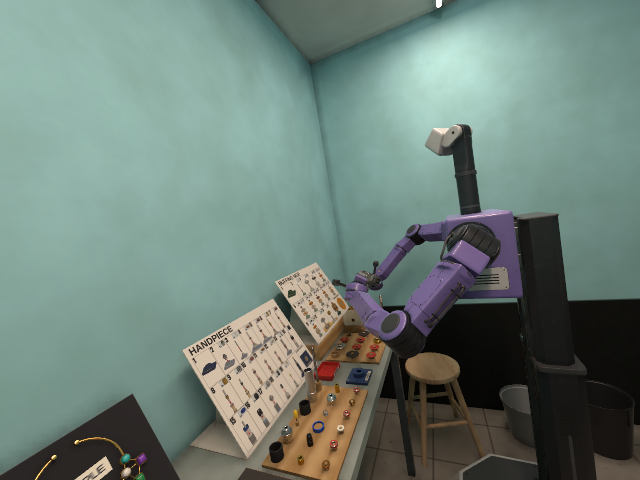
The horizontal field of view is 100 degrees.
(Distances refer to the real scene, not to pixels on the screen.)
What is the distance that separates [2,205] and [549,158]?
210.3 centimetres

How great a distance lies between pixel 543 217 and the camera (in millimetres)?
742

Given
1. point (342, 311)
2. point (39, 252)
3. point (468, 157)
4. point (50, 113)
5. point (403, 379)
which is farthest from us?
point (403, 379)

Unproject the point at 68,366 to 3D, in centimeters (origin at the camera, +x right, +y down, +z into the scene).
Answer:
(-48.2, 24.2, 51.2)

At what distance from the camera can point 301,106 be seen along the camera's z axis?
1695 mm

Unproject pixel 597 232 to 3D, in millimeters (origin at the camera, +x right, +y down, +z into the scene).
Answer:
(1477, -40, 1424)

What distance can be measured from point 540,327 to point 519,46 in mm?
1548

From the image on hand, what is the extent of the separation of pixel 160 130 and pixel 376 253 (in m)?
1.477

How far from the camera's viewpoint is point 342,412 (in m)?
0.730

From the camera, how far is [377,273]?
1.431 m

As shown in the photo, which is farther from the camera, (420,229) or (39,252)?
(420,229)

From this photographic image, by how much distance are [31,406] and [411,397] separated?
5.740ft

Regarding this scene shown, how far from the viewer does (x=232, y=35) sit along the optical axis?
1.126m

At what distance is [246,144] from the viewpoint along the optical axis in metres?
1.118

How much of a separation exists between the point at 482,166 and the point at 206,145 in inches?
59.79

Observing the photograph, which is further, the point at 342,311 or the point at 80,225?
the point at 342,311

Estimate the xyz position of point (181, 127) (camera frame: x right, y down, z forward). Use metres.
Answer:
(-0.428, -0.347, 0.826)

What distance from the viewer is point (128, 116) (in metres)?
0.680

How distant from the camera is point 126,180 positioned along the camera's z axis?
655 mm

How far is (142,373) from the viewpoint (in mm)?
632

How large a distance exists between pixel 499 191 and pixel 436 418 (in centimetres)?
147.2

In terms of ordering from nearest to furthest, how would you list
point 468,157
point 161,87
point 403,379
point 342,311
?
point 161,87, point 468,157, point 342,311, point 403,379

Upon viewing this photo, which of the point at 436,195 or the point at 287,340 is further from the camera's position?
the point at 436,195
